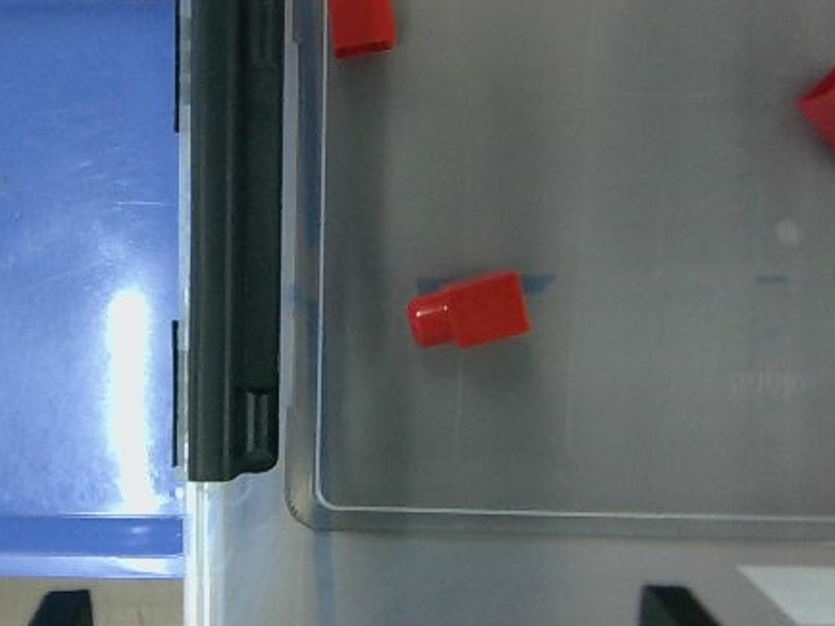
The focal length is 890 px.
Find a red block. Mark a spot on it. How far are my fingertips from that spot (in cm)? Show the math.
Where the fingertips would meet: at (371, 595), depth: about 16.0 cm
Red block: at (476, 311), depth: about 44.3 cm
Forward = object depth - fingertip depth = 44.3 - 16.0 = 28.3 cm
Right of the fingertips: about 7.3 cm
Down from the fingertips: about -3.8 cm
Distance = sqrt(forward^2 + right^2 + down^2) = sqrt(28.3^2 + 7.3^2 + (-3.8)^2) = 29.5 cm
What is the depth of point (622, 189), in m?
0.471
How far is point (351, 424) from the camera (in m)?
0.486
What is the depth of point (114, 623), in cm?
49.9
